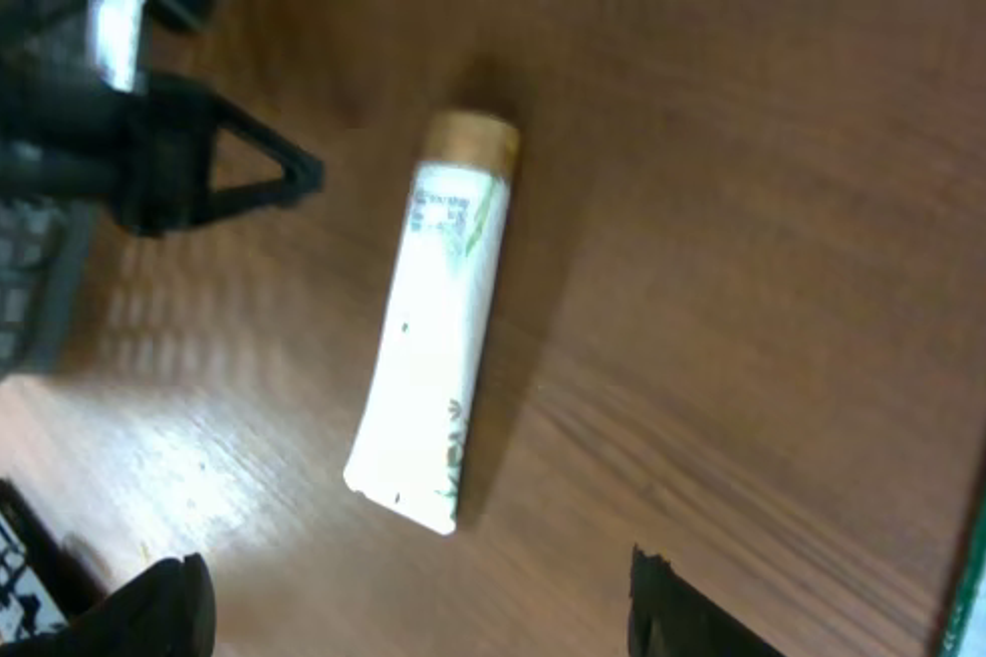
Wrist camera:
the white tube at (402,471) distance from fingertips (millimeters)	256
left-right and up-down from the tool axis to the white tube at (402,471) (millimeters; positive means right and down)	(-2, 128)
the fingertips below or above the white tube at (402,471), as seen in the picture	below
